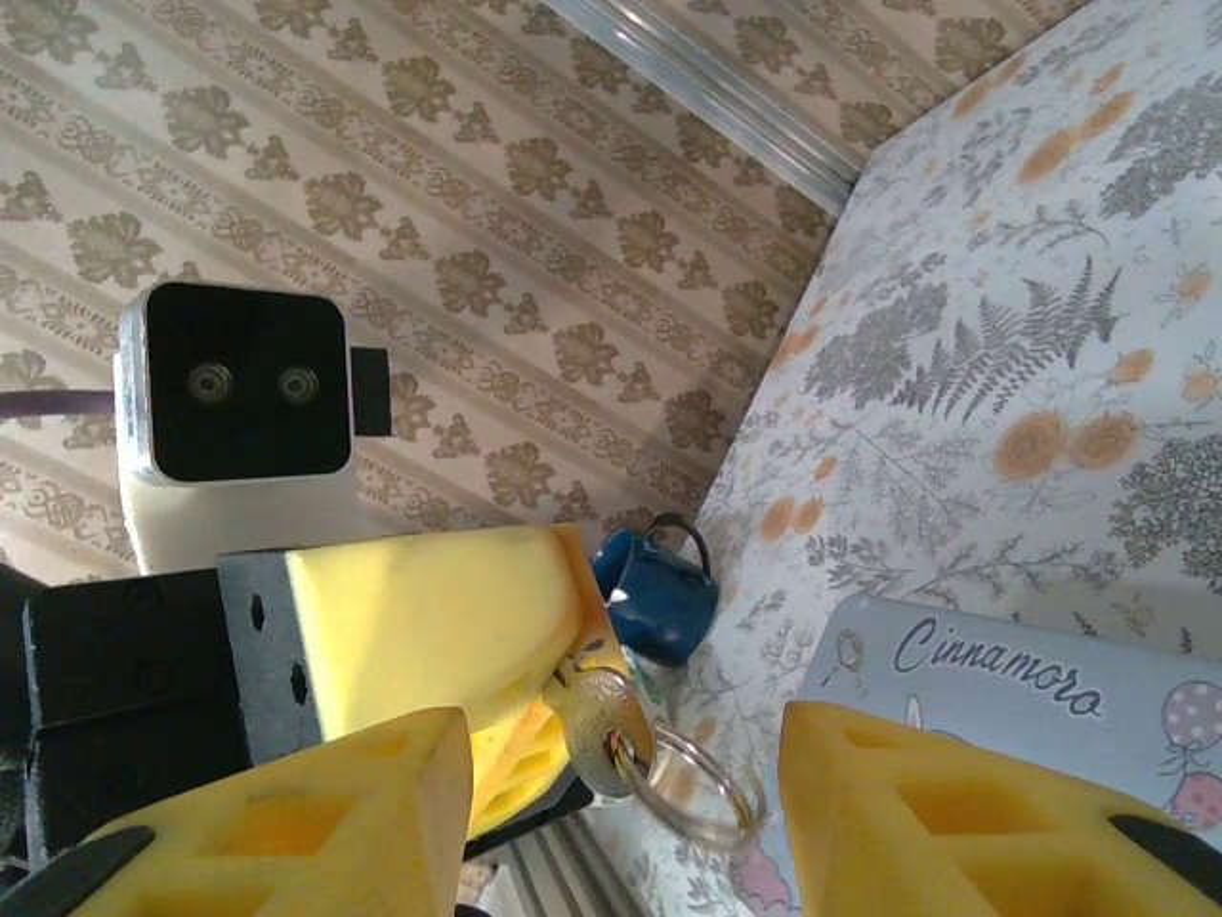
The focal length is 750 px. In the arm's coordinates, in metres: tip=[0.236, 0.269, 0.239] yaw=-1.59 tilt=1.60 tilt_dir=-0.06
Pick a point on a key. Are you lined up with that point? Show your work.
Key: pixel (596, 705)
Where the gripper would land if lowered straight down: (625, 742)
Error right in the picture ≈ -0.002 m
Error up in the picture ≈ 0.007 m
Picture right, in the arm's axes = (cos(yaw), sin(yaw)) = (cos(-1.59), sin(-1.59)) = (-0.019, -1.000)
Picture up, in the arm's axes = (-sin(yaw), cos(yaw)) = (1.000, -0.019)
Move = error right * picture right + error up * picture up = -0.002 * (-0.019, -1.000) + 0.007 * (1.000, -0.019) = (0.007, 0.002) m
New position = tip + move = (0.236, 0.269) + (0.007, 0.002) = (0.243, 0.271) m
Distance to move = sqrt(0.007^2 + 0.002^2) = 0.007 m
Lined up (within 0.02 m)? 0.007 < 0.02, so yes
